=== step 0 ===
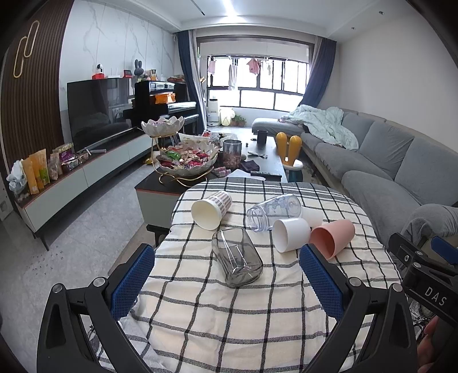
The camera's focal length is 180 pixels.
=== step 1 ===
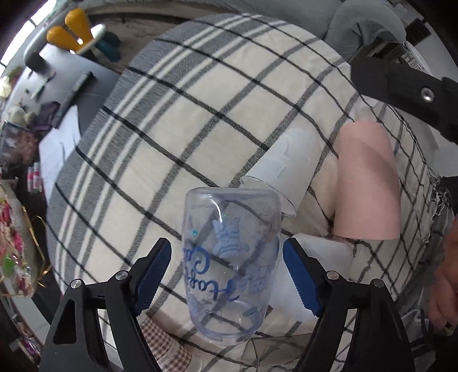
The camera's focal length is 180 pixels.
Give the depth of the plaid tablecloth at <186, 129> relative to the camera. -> 162 millimeters.
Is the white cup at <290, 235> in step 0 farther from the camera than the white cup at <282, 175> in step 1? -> Yes.
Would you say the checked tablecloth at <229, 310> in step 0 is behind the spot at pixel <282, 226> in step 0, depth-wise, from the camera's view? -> No.
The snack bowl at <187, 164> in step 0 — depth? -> 756 millimeters.
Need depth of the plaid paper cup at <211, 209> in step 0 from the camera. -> 379 millimeters.
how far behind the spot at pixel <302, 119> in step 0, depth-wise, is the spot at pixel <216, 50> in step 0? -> 912 millimeters.
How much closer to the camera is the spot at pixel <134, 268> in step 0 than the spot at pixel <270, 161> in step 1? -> 48 millimeters.
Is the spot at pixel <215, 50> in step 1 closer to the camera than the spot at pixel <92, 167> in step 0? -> Yes.
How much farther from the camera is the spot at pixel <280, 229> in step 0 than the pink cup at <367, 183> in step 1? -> 246 millimeters.
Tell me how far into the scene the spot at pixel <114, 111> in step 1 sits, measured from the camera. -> 161 millimeters.
